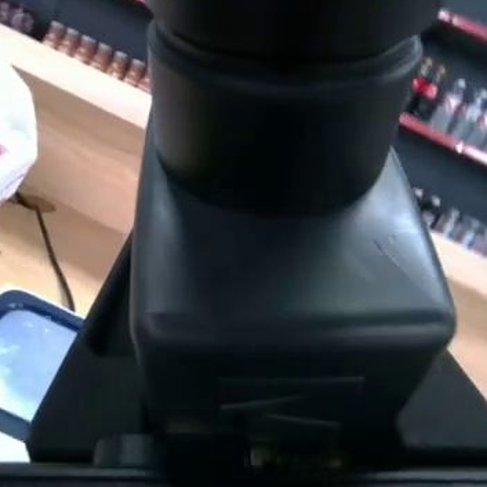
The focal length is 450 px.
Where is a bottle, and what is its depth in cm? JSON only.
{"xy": [446, 112], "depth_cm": 178.5}
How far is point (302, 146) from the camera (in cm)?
5.5
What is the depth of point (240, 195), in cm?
6.0
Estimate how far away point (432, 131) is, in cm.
178.0
